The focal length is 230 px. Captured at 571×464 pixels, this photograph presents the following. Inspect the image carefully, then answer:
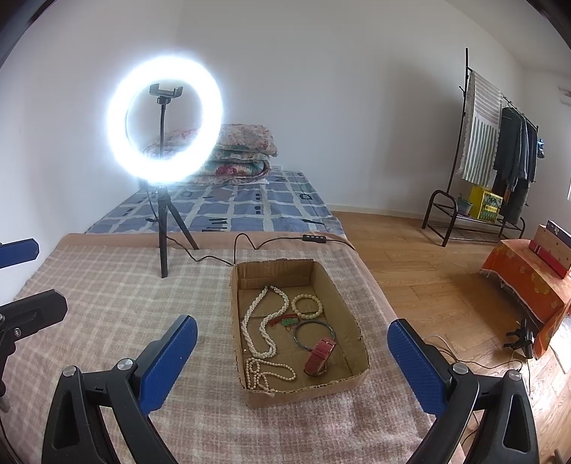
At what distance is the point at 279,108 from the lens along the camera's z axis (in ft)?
4.848

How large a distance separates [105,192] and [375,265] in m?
1.398

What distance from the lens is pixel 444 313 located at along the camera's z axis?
2.735 feet

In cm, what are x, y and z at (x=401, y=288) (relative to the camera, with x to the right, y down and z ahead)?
(57.1, 26.9, 100.7)

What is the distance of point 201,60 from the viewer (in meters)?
1.239

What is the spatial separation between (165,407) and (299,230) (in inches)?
24.82

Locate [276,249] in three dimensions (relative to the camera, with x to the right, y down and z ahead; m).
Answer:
(-0.024, 0.045, 0.606)

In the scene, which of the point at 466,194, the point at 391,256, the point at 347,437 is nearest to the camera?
the point at 347,437

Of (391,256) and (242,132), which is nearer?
(242,132)

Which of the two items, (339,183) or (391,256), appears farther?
(339,183)

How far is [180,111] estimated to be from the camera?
1360 millimetres

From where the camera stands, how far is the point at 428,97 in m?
1.437

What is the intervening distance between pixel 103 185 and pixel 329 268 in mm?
983

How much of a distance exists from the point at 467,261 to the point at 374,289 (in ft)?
4.586

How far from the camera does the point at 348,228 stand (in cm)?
156.9

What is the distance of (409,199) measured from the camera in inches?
73.50

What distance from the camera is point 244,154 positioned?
113.9 cm
